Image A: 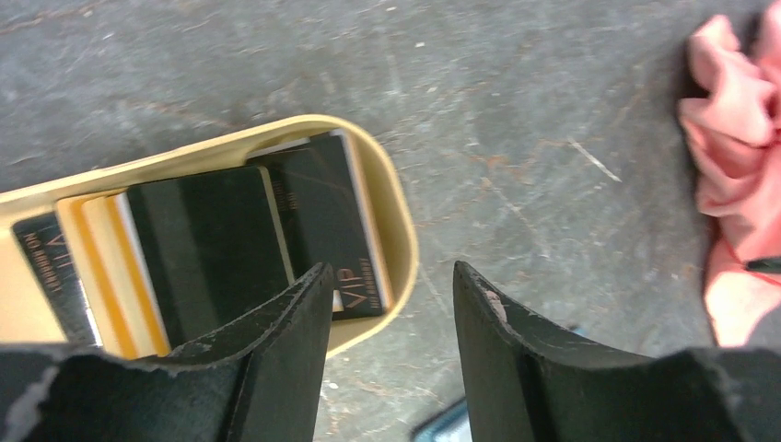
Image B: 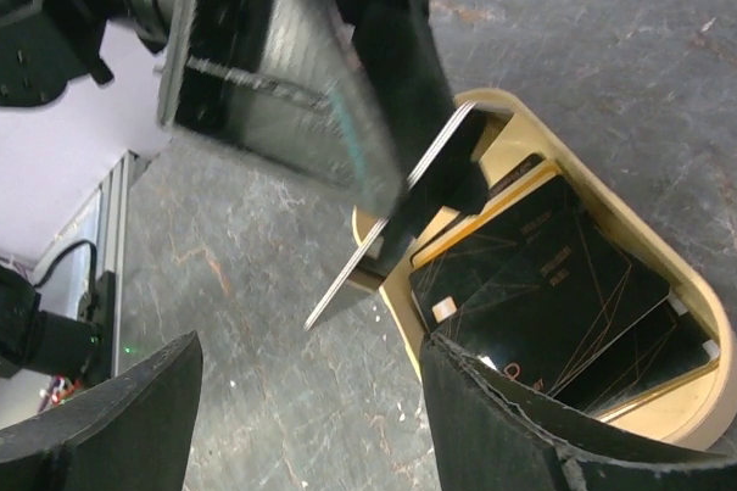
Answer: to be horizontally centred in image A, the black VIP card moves right.
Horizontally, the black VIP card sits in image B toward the right.
